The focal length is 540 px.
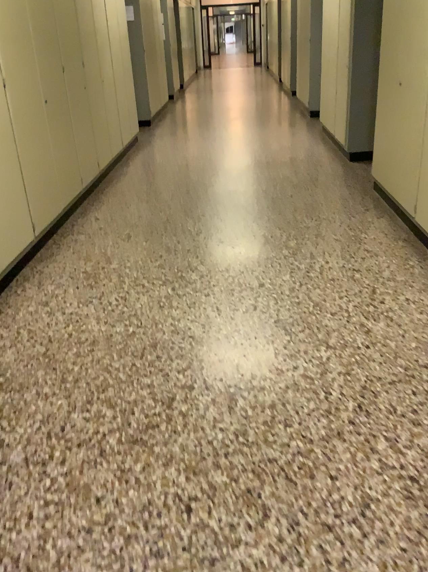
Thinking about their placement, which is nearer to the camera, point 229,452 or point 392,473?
point 392,473

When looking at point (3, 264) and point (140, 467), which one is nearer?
point (140, 467)

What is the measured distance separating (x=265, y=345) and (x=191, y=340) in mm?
360

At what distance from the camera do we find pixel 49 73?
13.5ft

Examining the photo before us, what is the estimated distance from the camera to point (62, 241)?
399 centimetres

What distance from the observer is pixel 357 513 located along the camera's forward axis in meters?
1.66

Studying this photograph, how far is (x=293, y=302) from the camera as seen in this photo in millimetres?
2922

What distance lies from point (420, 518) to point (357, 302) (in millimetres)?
1390

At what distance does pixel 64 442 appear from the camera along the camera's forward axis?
2.03 m

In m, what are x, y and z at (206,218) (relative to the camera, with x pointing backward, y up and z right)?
(-4.28, 0.53, -0.06)

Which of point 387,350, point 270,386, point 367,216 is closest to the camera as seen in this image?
point 270,386

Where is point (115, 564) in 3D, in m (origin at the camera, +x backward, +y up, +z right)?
(-1.55, -0.79, -0.28)

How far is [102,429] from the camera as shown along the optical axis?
208cm

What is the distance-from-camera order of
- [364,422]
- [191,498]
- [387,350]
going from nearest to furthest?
[191,498]
[364,422]
[387,350]

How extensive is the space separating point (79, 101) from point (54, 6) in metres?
0.77

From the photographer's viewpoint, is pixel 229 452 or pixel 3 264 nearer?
pixel 229 452

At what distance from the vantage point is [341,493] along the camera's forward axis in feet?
5.68

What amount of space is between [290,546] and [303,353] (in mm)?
1029

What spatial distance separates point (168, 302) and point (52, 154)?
1796 mm

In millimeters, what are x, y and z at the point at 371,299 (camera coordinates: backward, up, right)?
(-2889, -74, 846)

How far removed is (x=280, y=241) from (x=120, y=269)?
1.12m

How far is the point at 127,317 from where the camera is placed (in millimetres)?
2876

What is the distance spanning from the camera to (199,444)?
1.98 m
